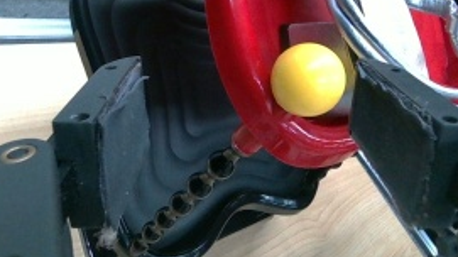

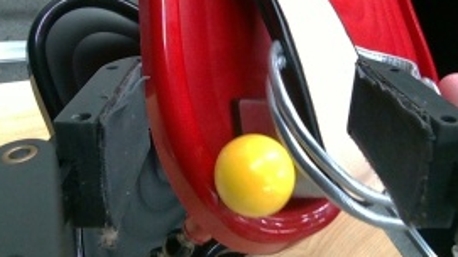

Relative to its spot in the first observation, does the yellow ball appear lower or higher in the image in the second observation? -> Lower.
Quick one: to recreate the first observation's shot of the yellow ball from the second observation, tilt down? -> Yes.
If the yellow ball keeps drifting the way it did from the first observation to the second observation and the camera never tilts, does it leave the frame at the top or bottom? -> Bottom.
